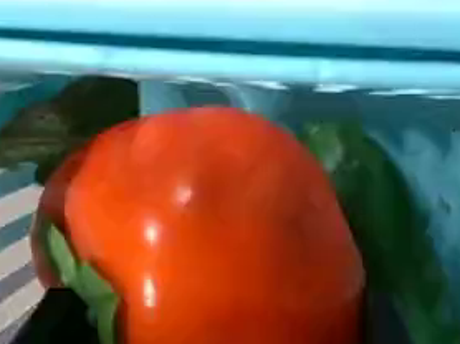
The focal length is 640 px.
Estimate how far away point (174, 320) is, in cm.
12.0
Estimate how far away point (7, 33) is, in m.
0.090
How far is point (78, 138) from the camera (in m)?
0.193
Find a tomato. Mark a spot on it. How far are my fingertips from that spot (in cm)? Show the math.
Where the fingertips would meet: pixel (223, 308), depth ~ 15.6 cm
Tomato: pixel (207, 214), depth ~ 12.3 cm
Ahead = object depth - fingertip depth = 12.3 - 15.6 = -3.3 cm
Right of the fingertips ~ -0.1 cm
Down from the fingertips ~ -3.0 cm
Distance = sqrt(ahead**2 + right**2 + down**2) = sqrt((-3.3)**2 + (-0.1)**2 + (-3.0)**2) = 4.5 cm
